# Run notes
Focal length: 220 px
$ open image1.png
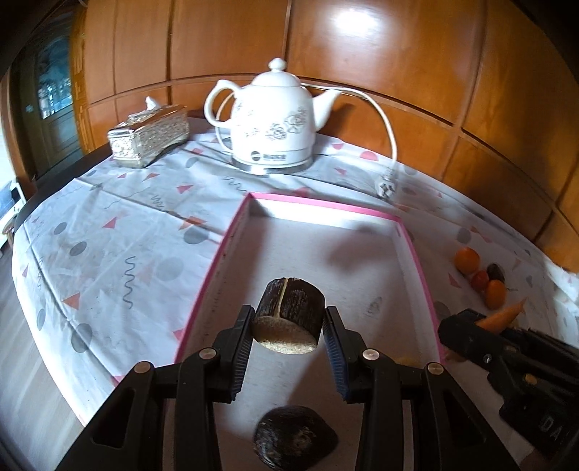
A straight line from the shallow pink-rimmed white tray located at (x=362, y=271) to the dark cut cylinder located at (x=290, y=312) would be 0.139 meters long.
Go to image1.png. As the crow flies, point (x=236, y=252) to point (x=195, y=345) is 0.102 meters.
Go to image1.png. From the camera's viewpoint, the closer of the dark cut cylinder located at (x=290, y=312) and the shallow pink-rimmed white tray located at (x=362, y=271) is the dark cut cylinder.
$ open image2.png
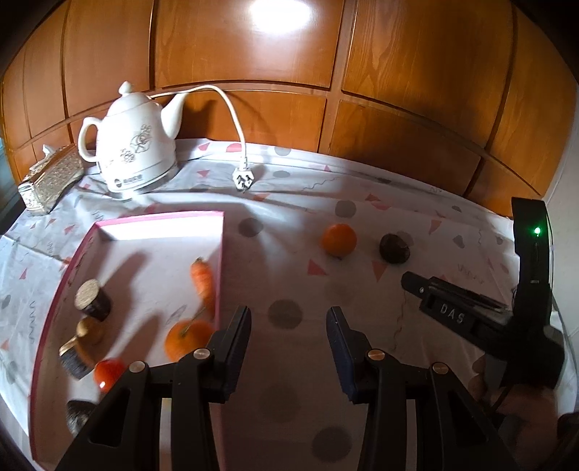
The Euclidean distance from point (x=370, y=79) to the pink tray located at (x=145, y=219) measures 0.423 meters.
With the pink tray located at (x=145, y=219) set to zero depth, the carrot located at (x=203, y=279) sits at -0.031 meters.
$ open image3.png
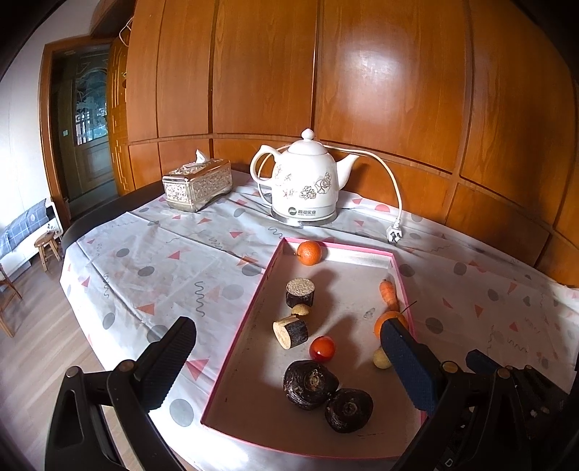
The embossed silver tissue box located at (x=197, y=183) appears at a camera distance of 0.487 meters.
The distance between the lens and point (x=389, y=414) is 0.157 meters.
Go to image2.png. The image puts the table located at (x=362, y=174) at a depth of 0.410 meters.
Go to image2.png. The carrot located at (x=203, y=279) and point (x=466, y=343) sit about 0.300 meters from each other.
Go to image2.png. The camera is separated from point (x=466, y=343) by 0.184 meters.
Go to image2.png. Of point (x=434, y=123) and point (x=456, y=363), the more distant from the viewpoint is point (x=434, y=123).
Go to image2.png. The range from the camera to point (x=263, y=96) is 0.337 meters.
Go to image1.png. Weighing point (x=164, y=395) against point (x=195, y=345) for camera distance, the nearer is point (x=164, y=395).
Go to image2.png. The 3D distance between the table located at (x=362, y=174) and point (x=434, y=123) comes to 0.202 meters.
